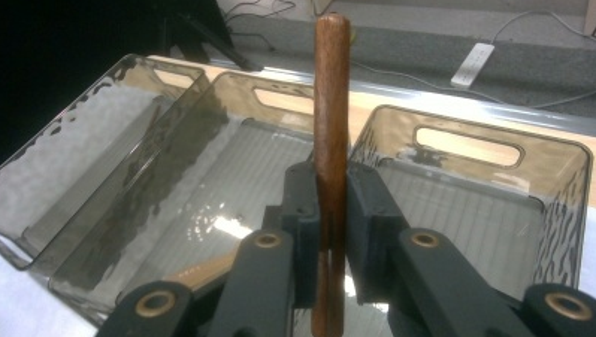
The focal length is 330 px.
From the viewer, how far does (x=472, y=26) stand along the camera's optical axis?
4.618ft

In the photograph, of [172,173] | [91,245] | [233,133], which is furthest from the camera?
[233,133]

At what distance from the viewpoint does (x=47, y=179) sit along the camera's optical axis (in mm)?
403

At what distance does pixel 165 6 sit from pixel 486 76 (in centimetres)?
132.6

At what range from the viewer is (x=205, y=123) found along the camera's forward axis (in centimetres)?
36.9

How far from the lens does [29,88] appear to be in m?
0.934

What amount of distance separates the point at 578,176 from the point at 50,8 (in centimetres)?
132.8

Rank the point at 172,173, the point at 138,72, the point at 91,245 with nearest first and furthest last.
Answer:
1. the point at 91,245
2. the point at 172,173
3. the point at 138,72

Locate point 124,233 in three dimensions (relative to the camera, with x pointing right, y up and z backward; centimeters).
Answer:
(-16.5, -6.2, -30.9)

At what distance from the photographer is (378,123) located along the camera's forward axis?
29.5 cm

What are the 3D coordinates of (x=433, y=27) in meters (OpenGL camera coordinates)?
(0.618, 0.641, -1.458)

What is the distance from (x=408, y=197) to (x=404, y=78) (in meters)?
1.139

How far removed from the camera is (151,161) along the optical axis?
316 millimetres

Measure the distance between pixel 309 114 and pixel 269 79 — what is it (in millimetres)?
57

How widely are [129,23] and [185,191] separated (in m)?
1.179

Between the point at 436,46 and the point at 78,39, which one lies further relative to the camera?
the point at 436,46

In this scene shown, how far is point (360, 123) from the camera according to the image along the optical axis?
387 millimetres

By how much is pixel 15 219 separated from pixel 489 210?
20.34 inches

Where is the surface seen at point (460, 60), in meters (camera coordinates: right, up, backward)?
(0.664, 0.442, -1.308)

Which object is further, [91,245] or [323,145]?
[91,245]

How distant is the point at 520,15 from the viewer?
1379 millimetres

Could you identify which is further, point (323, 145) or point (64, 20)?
point (64, 20)

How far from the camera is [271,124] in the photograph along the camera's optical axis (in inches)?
16.03
